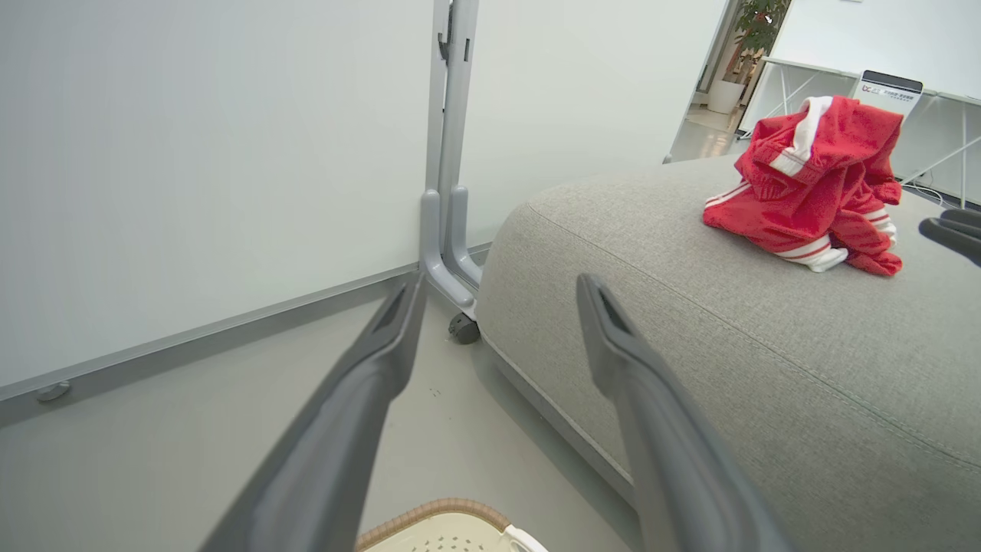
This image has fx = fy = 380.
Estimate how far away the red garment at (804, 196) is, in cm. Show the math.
True span ≈ 15.3 cm
Edges: (801, 263), (809, 98)
Apparent span = √((809 - 801)² + (263 - 98)²) = 165 px
Distance = focal length · true span / apparent span = 380 · 15.3 / 165 = 35.2 cm
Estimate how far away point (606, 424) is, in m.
0.412
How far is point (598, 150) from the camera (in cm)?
98.8
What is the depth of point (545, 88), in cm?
75.8
